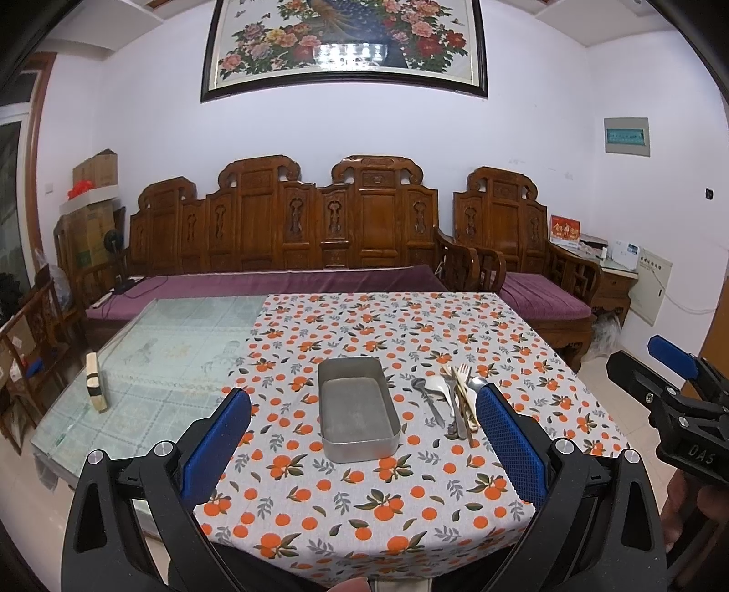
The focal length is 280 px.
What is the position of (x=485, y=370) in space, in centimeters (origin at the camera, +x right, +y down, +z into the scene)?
(28.1, 13.9, 59.3)

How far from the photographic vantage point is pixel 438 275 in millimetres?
1465

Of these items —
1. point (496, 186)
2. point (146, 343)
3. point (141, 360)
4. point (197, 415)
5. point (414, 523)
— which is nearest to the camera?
point (414, 523)

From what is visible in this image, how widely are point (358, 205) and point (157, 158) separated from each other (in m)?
1.47

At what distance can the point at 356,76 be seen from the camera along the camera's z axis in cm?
121.1

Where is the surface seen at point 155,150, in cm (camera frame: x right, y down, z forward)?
(-144.2, -110.7, 129.2)

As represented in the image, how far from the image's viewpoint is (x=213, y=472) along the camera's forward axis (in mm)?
74

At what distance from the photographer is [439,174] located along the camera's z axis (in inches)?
58.74

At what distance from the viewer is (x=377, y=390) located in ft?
1.77

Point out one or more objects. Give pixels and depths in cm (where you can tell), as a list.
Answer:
- carved wooden sofa (296, 237): 153.0 cm
- empty grey metal tray (358, 410): 49.1 cm
- small wooden block (97, 383)
- orange-print tablecloth (387, 501): 32.8 cm

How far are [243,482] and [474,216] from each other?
1.70 m

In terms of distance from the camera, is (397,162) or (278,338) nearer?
(278,338)

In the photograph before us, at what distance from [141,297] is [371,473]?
1543 millimetres

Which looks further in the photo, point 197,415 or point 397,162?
point 397,162

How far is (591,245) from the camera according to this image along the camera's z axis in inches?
57.71

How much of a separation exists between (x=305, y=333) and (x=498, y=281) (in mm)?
806

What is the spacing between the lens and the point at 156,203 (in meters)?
1.42

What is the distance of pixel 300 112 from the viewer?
4.298ft
